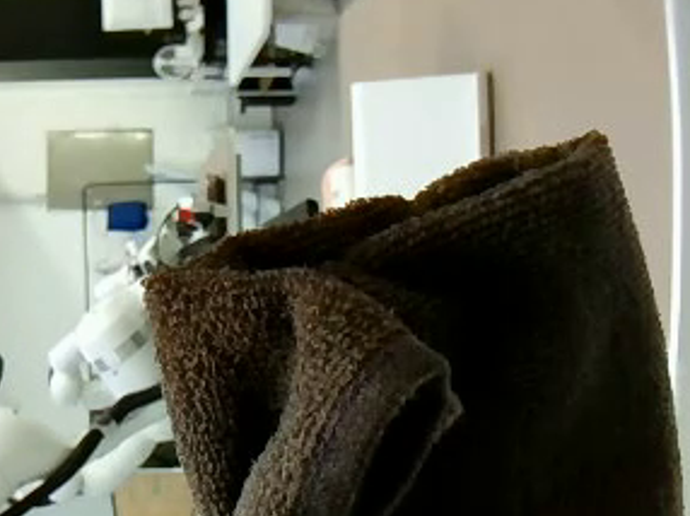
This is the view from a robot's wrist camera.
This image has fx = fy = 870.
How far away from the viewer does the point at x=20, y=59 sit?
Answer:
556.7cm.
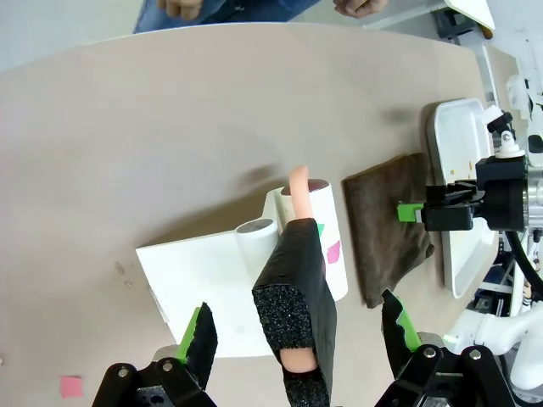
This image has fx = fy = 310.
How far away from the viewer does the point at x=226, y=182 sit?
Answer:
25.7cm.
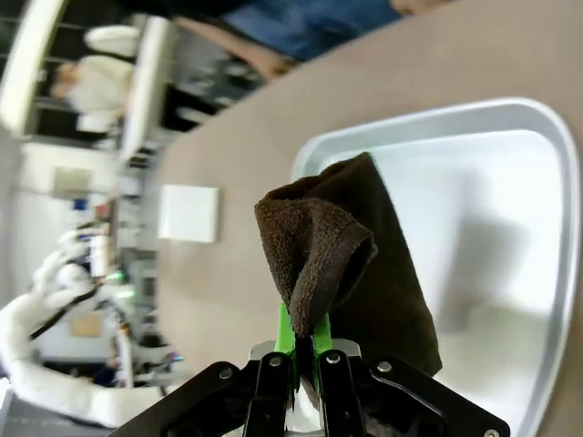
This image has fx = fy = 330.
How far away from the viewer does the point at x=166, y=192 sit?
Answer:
64.2cm.
